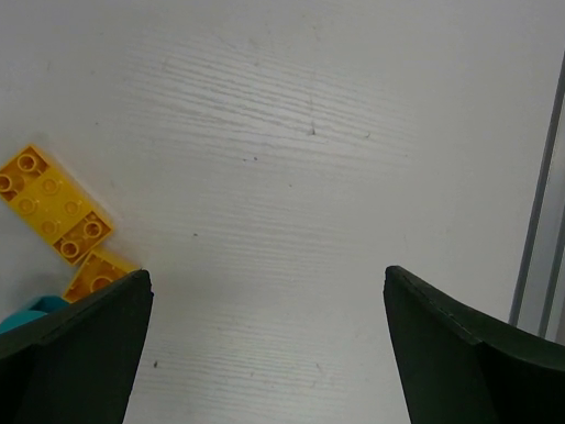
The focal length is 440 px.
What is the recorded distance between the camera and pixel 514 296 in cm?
32.4

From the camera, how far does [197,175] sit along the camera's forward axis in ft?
0.873

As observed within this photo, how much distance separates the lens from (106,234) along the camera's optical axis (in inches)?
9.44

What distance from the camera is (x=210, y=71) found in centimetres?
26.4

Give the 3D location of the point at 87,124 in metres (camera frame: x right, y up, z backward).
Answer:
(-0.113, 0.050, -0.251)

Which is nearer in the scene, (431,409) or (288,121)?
(431,409)

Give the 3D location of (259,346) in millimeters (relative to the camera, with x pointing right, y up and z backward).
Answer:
(-15, -88, -282)

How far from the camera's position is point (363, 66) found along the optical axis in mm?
284

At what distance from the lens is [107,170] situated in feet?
0.837

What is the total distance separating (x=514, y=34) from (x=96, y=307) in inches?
12.88

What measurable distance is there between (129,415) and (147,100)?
0.195 meters

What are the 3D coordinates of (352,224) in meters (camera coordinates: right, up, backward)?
(0.046, -0.008, -0.290)

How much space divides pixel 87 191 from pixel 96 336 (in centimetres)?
17.0

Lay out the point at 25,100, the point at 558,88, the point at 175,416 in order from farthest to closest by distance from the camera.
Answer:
1. the point at 558,88
2. the point at 175,416
3. the point at 25,100

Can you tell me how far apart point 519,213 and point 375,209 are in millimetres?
115

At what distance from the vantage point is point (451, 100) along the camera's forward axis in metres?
0.300

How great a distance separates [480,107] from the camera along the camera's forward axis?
30.5cm

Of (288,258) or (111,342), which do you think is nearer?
(111,342)

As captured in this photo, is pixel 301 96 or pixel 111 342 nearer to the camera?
pixel 111 342

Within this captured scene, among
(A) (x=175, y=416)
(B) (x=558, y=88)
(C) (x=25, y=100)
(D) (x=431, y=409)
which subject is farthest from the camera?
(B) (x=558, y=88)

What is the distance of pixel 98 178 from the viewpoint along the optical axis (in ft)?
0.834

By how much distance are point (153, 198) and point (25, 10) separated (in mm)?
124

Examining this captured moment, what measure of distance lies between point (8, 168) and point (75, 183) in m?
0.035
